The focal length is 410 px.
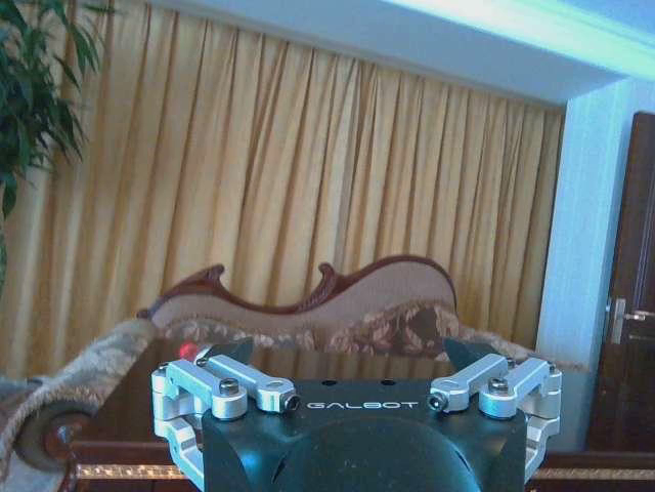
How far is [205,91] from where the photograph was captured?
8.157 feet

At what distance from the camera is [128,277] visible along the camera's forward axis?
2.421 meters

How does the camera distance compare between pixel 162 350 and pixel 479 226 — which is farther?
pixel 479 226

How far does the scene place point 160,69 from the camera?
2.408 m

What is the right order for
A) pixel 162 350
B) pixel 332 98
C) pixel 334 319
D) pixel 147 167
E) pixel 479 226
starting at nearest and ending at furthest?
1. pixel 162 350
2. pixel 334 319
3. pixel 147 167
4. pixel 332 98
5. pixel 479 226

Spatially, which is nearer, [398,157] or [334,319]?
[334,319]

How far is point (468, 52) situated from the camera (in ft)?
7.569

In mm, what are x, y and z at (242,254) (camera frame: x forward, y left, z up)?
(2581, 555, -19)

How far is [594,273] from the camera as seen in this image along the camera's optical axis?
231.8 centimetres

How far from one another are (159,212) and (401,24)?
5.704ft

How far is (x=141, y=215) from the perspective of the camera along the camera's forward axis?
95.20 inches

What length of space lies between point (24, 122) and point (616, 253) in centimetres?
291.0

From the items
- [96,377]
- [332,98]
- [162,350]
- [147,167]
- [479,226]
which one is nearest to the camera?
[162,350]

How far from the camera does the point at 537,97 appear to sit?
2778mm

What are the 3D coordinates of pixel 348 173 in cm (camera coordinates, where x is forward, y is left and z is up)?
(272.9, -13.2, 52.6)

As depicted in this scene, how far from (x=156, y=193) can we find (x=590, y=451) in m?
2.415

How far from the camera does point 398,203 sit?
2.863 metres

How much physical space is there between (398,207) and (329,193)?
20.90 inches

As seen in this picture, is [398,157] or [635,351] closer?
[635,351]

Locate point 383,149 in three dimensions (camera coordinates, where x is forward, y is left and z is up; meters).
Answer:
(2.798, -0.376, 0.710)

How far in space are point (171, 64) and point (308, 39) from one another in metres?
0.858

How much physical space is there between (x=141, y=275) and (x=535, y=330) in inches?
112.69

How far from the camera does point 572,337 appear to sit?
7.895 feet
